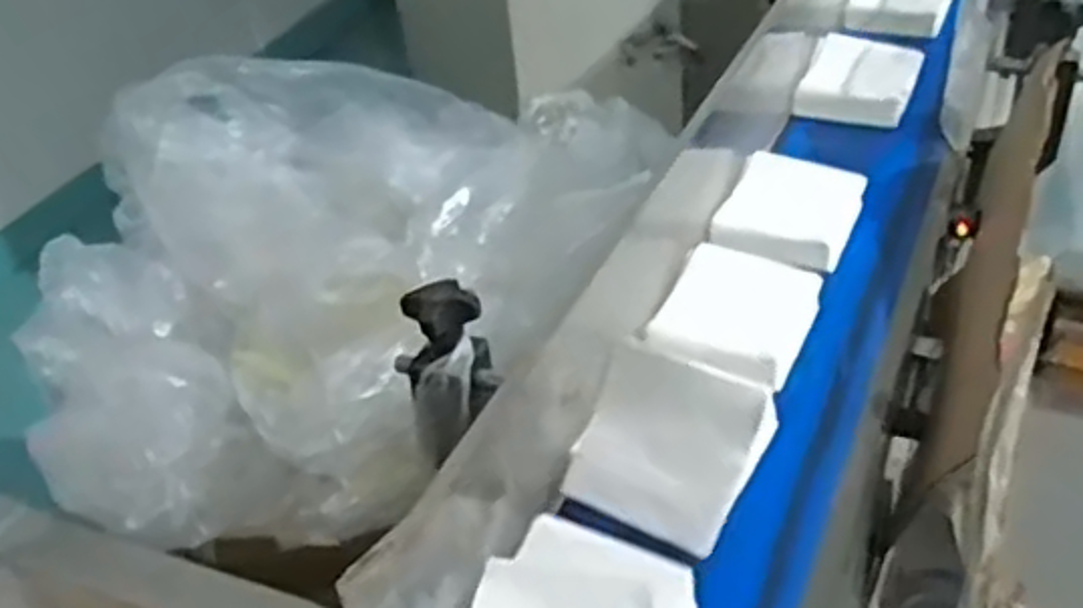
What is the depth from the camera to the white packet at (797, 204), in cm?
86.6
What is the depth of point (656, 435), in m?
0.622
